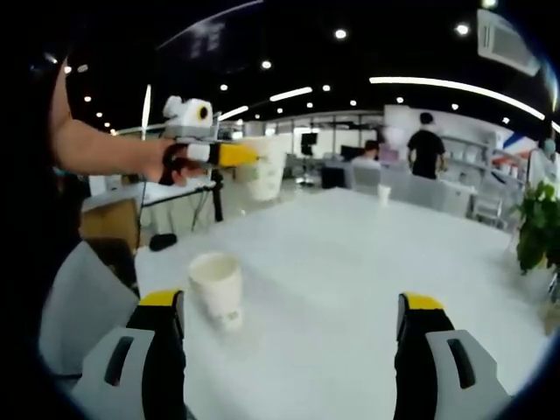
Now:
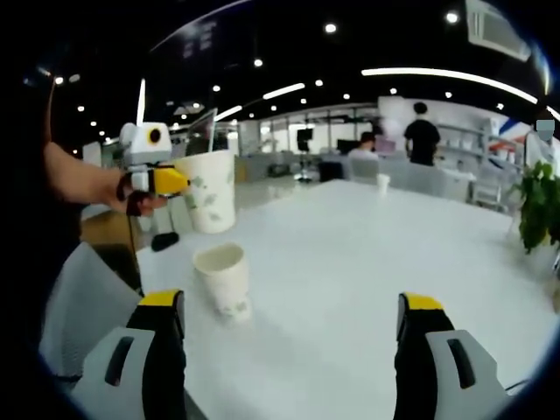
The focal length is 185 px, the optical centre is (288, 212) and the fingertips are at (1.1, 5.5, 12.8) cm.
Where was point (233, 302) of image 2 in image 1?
[226, 311]
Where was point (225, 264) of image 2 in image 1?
[218, 275]
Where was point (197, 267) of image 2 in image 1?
[191, 276]
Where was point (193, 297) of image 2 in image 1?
[189, 301]
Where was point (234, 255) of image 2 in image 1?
[228, 266]
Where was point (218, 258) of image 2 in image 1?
[212, 269]
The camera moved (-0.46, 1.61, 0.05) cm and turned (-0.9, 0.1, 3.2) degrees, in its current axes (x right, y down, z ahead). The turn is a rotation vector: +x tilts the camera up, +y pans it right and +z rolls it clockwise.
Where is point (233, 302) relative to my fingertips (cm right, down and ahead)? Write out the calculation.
Match in image 1: (226, 311)
Lens distortion: too large to triangulate
Depth ≈ 22.2 cm
Right of the camera ≈ -7.4 cm
Down from the camera ≈ 12.2 cm
Offset = (right, down, depth) - fingertips = (-7.4, 12.2, 22.2) - (1.1, 5.5, 12.8) = (-8.5, 6.7, 9.4) cm
Between the fingers? no
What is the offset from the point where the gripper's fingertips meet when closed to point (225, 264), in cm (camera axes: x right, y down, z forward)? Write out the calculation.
Match in image 1: (218, 275)
Lens distortion: too large to triangulate
Depth ≈ 26.3 cm
Right of the camera ≈ -9.7 cm
Down from the camera ≈ 8.0 cm
Offset = (right, down, depth) - fingertips = (-9.7, 8.0, 26.3) - (1.1, 5.5, 12.8) = (-10.8, 2.5, 13.5) cm
Between the fingers? no
